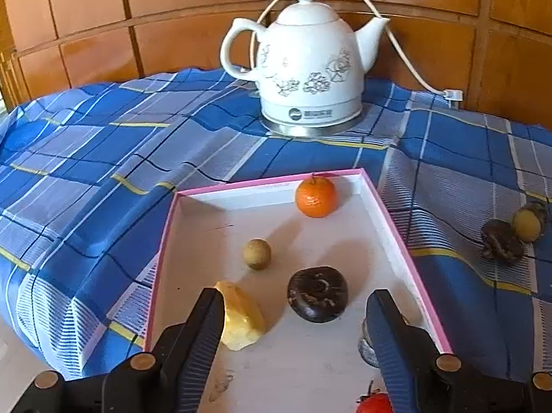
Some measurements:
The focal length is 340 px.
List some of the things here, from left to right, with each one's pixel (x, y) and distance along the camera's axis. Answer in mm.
yellow food piece: [244, 324]; 211 mm
small brown ball: [256, 253]; 267 mm
dark brown mushroom: [319, 294]; 224 mm
silver round object: [366, 352]; 202 mm
dark brown mushroom: [499, 240]; 249 mm
yellow food piece: [527, 226]; 273 mm

